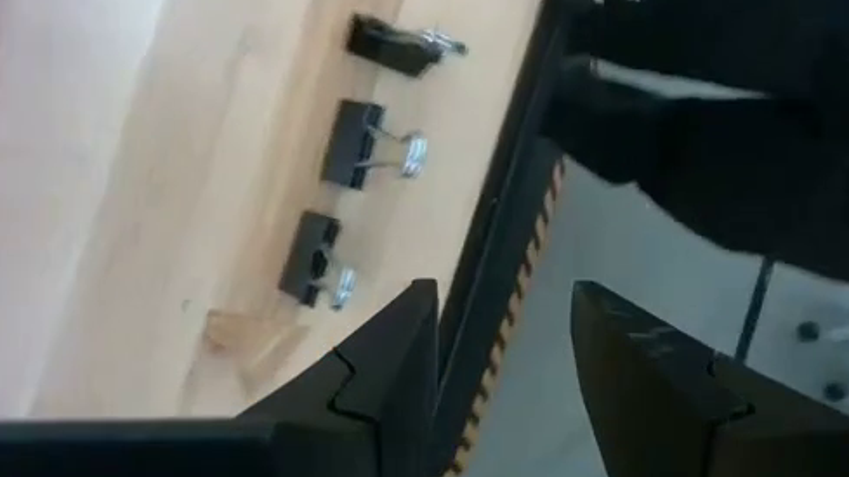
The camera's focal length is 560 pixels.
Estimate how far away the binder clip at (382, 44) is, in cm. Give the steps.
Physical span ≈ 3.6 cm
Edge pixels: (350, 37), (441, 57)
Span in pixels = √((441 - 350)² + (57 - 37)²) = 93 px
Depth = focal length × physical span / span in pixels = 560 × 3.6 / 93 = 21.7 cm
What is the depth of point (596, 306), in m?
0.092
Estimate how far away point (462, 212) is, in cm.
25.8
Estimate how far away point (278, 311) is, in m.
0.221
